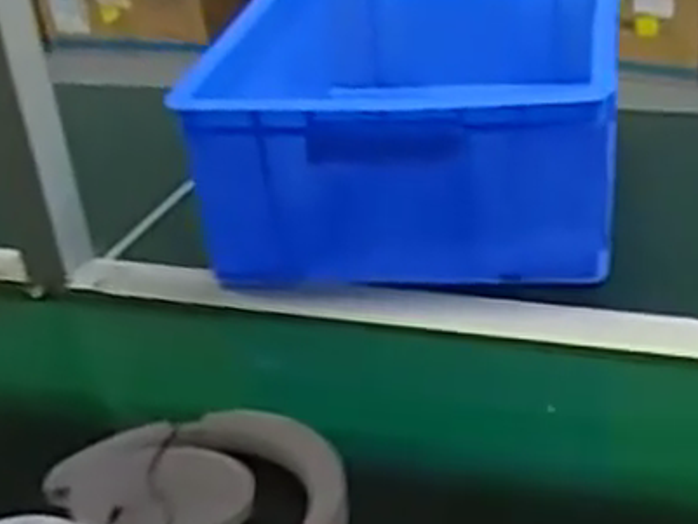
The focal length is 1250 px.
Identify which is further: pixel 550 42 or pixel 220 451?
pixel 550 42

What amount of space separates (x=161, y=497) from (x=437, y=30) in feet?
2.009

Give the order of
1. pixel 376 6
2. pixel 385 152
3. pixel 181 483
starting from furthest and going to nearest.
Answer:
pixel 376 6 → pixel 385 152 → pixel 181 483

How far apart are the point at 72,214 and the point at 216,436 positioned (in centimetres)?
27.1

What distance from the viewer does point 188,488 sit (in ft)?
2.251

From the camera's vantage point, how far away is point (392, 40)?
45.68 inches

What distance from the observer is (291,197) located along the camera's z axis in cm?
87.1

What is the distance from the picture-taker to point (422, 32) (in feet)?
3.812

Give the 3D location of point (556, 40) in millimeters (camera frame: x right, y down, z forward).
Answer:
(193, -206, 1158)

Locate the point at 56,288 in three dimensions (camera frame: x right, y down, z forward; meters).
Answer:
(-0.216, 0.019, 0.947)

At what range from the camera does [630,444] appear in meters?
0.944

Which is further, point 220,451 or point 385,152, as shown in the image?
point 385,152

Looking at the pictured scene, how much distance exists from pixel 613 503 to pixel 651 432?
0.062 m

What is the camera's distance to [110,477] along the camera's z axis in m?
0.722

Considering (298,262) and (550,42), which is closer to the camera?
(298,262)

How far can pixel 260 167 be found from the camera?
86.0 centimetres

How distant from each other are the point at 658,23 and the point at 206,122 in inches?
87.12

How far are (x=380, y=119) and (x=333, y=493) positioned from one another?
265 millimetres

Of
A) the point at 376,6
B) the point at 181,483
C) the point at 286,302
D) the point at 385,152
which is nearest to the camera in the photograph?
the point at 181,483

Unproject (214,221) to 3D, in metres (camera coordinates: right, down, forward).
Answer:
(-0.093, -0.028, 0.882)

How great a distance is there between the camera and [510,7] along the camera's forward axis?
1153 millimetres

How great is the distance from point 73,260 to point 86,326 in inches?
3.15

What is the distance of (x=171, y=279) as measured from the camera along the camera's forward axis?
0.938m
